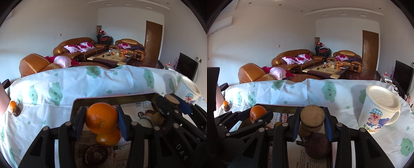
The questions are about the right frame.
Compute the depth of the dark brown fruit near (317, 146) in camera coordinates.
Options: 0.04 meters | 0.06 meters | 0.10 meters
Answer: 0.10 meters
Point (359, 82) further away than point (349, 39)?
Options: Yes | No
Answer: No
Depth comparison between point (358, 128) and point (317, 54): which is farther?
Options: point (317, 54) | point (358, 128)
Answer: point (317, 54)
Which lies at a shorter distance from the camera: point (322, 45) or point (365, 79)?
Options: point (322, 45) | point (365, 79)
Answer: point (365, 79)
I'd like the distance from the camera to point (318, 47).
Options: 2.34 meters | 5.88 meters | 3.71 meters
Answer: 3.71 meters
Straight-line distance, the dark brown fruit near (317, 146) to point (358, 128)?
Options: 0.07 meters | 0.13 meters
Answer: 0.13 meters
